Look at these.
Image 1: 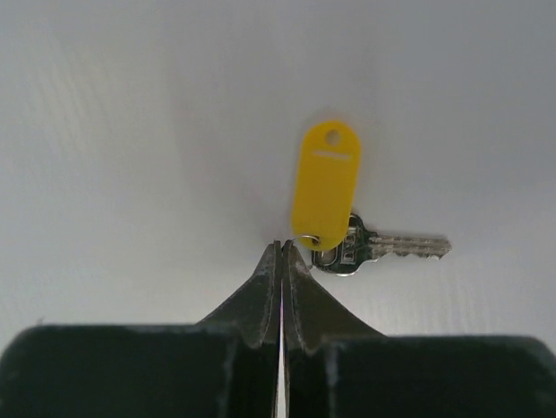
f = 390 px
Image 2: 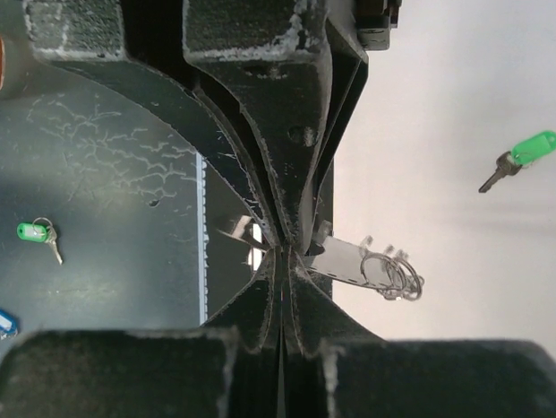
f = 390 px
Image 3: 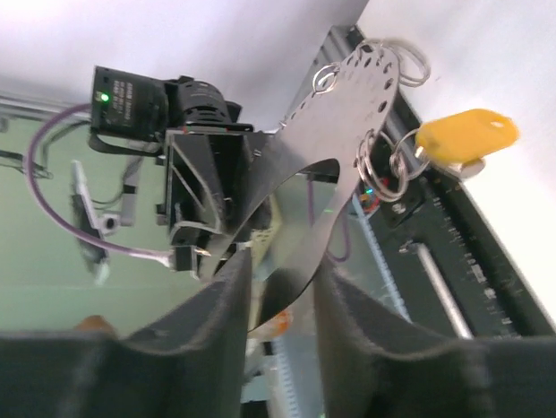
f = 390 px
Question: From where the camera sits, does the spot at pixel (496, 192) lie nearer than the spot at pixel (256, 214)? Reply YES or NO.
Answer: NO

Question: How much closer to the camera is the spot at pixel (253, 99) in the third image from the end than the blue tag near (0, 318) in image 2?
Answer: 0.386m

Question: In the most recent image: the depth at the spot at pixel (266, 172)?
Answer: 0.225m

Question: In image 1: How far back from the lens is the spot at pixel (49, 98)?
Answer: 0.157m

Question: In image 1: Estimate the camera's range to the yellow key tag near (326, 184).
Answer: 0.143m

